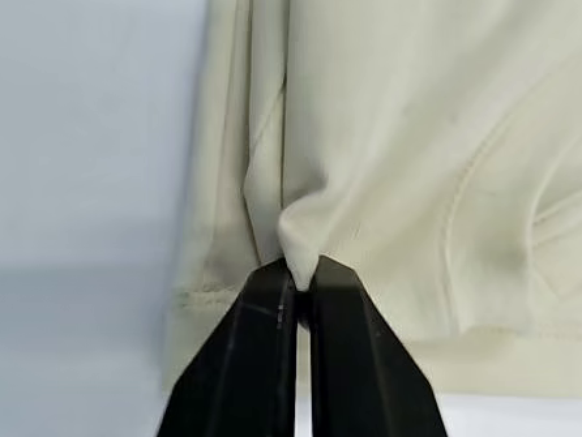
Let me check the distance from the point at column 574, row 12 to the point at column 285, row 174. [inches] Round it. Answer: Approximately 4 inches.
The point at column 223, row 118 and the point at column 54, row 188: distance in inches? Round it. Answer: Roughly 2 inches.
Check: the point at column 223, row 118 nearer than 2.1 inches to camera? Return a boolean. Answer: false
From the camera, how far is the point at column 168, row 102 in inches? Round it. Answer: Looks like 4 inches.
Estimate the camera's range to the point at column 252, row 175. [inches] Round it. Answer: Close to 4 inches.
